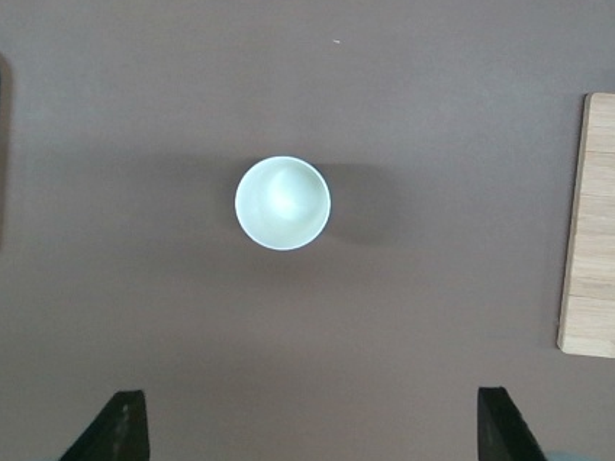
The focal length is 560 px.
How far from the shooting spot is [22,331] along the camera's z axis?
1.961 feet

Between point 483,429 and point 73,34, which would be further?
point 73,34

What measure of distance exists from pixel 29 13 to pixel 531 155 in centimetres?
49.5

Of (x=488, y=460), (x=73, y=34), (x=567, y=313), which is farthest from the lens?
(x=73, y=34)

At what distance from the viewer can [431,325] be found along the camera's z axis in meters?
0.54

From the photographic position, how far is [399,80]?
0.51 m

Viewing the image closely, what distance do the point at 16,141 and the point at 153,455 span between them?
344mm

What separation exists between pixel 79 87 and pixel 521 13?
1.385ft

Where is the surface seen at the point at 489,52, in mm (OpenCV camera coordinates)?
(166, -161, 489)

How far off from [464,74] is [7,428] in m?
0.58

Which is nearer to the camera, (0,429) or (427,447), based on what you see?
(427,447)

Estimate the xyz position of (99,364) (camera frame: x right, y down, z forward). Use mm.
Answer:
(-209, 134, 591)

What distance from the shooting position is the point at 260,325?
22.08 inches

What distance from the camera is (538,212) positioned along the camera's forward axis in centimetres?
50.5

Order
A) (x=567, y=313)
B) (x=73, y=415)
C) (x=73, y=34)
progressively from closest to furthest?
(x=567, y=313) → (x=73, y=34) → (x=73, y=415)

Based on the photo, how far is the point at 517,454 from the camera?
116 millimetres

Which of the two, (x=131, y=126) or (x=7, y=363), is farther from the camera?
(x=7, y=363)

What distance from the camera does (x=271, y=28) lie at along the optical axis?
514mm

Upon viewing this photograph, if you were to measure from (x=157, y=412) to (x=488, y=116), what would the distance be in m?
0.44

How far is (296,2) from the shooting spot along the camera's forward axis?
50.7 centimetres

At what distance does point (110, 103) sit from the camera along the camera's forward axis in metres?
0.55

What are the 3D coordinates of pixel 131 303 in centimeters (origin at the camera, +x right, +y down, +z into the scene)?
(-17.4, 7.2, 57.6)

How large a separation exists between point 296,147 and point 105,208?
7.84 inches
